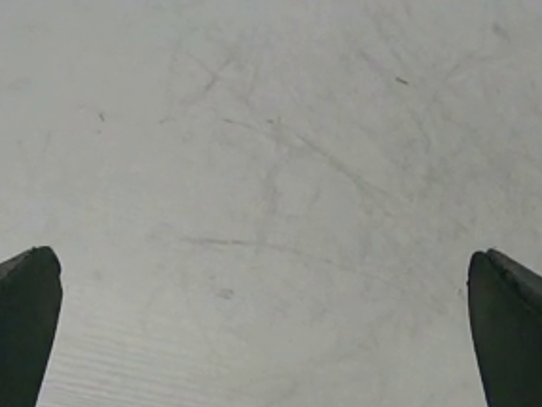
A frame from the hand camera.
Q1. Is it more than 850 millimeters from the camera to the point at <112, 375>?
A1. No

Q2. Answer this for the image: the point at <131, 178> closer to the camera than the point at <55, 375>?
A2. No

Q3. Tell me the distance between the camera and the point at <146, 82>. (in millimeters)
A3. Approximately 492 millimeters

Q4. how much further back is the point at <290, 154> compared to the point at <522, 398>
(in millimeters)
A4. Approximately 391 millimeters

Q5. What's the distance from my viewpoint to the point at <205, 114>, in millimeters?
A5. Approximately 498 millimeters

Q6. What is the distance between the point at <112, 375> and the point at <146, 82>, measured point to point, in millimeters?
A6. Approximately 193 millimeters

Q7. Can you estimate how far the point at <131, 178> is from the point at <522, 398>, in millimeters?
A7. Approximately 368 millimeters

